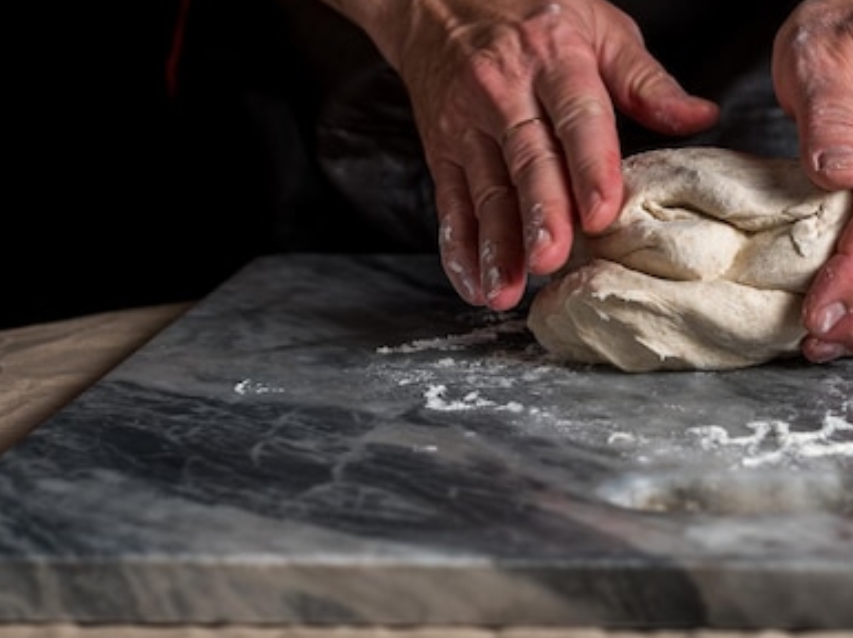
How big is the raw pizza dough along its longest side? 0.16 meters.
